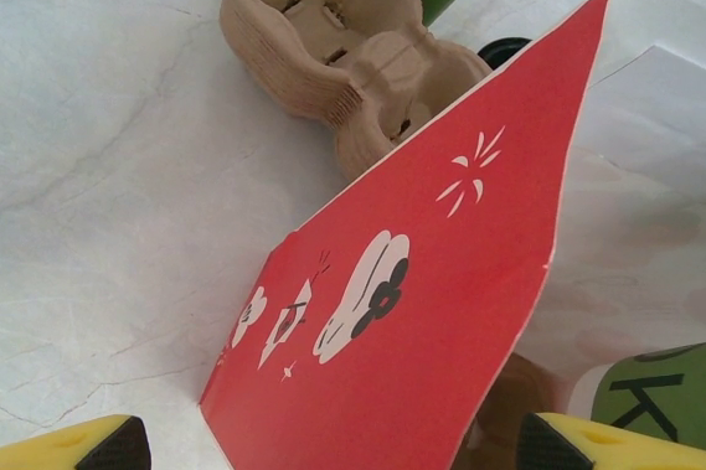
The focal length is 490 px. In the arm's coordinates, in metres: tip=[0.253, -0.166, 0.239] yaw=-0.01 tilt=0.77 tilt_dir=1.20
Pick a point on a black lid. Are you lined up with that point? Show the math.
Black lid: at (499, 50)
Going straight down, the gripper lands at: (215, 401)
Gap right in the image ≈ 0.190 m
Gap up in the image ≈ 0.247 m
Image right, in the arm's axes = (cos(yaw), sin(yaw)) = (cos(-0.01), sin(-0.01)) = (1.000, -0.010)
Image up, in the arm's axes = (-sin(yaw), cos(yaw)) = (0.010, 1.000)
Move = gap right · image right + gap up · image up = 0.190 · (1.000, -0.010) + 0.247 · (0.010, 1.000) = (0.192, 0.245) m
Goal = tip + move = (0.253, -0.166) + (0.192, 0.245) = (0.445, 0.079) m
Length of the move = √(0.192² + 0.245²) = 0.311 m
Lined up (within 0.02 m)? 0.311 ≥ 0.02, so no
